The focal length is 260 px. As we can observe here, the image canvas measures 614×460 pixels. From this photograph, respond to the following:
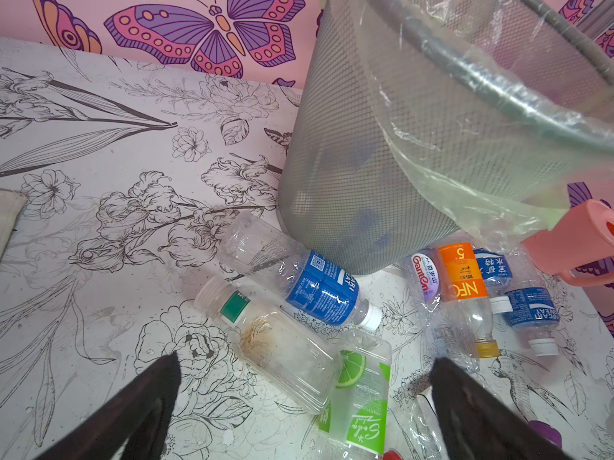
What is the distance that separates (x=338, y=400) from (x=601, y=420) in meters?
0.464

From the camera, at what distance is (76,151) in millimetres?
333

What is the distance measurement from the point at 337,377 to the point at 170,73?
512 millimetres

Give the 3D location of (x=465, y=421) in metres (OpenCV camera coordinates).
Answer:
(0.049, 0.055, 0.080)

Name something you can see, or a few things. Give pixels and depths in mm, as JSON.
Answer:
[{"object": "blue-labelled bottle", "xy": [320, 291], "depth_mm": 291}]

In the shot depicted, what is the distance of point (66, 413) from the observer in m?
0.229

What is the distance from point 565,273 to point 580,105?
41.9 cm

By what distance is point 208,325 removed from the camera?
294 millimetres

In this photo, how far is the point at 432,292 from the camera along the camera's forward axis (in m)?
0.358

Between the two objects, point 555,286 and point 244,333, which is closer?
point 244,333

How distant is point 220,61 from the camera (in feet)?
1.566

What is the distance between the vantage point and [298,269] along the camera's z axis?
29.7cm

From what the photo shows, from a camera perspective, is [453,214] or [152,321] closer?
[453,214]

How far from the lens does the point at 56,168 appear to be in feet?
1.037

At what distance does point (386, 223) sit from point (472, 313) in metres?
0.233

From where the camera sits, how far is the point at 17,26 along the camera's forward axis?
14.96 inches

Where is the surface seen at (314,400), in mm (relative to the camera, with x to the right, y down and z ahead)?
(6, 147, 240)

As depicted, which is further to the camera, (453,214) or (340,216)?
(340,216)
